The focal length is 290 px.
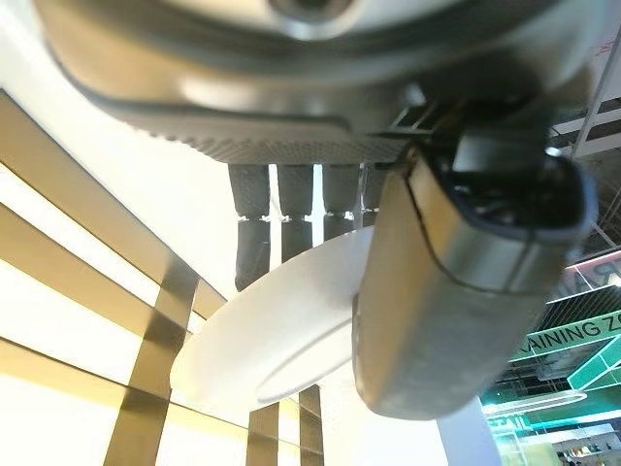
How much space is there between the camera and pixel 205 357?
85 mm

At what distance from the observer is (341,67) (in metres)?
0.039

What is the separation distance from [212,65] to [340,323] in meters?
0.061

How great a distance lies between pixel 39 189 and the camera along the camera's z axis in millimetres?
136

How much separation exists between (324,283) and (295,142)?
3.8 centimetres

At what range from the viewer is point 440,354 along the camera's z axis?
55 millimetres

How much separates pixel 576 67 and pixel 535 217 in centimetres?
2.2

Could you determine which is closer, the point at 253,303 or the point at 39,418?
the point at 253,303

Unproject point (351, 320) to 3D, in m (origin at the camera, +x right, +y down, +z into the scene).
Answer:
(0.007, 0.019, 0.075)

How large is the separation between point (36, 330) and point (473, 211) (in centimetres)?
17.5

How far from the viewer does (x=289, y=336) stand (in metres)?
0.080

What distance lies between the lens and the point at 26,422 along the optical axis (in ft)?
0.399

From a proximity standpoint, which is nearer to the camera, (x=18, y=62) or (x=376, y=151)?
(x=376, y=151)

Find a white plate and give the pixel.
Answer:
(280, 340)

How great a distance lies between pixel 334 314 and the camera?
7.6cm

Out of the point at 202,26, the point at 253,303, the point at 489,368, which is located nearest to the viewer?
the point at 202,26

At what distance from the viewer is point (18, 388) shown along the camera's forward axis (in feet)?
0.395

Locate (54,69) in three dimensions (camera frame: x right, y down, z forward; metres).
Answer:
(-0.106, -0.069, 0.114)
